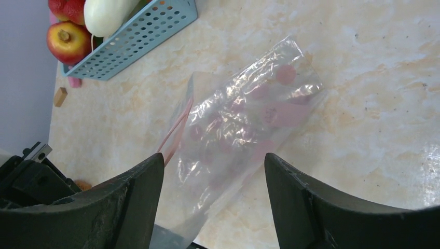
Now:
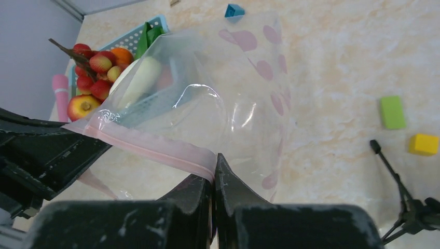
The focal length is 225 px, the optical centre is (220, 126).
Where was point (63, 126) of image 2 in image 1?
moved
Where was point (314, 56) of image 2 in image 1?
out of view
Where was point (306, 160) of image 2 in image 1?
[370, 95]
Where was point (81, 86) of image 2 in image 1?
[54, 10]
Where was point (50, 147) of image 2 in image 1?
moved
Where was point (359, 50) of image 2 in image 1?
out of view
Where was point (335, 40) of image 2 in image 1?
out of view
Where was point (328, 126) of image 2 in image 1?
[420, 36]
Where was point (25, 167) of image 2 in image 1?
moved
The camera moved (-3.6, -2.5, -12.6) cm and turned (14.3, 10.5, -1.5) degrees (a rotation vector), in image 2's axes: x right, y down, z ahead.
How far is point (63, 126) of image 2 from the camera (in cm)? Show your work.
In image 1: it moved, so can't triangulate
Estimated depth ≈ 21.6 cm
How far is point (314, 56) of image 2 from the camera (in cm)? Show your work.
In image 1: out of view, so can't triangulate
Estimated depth ≈ 44.3 cm
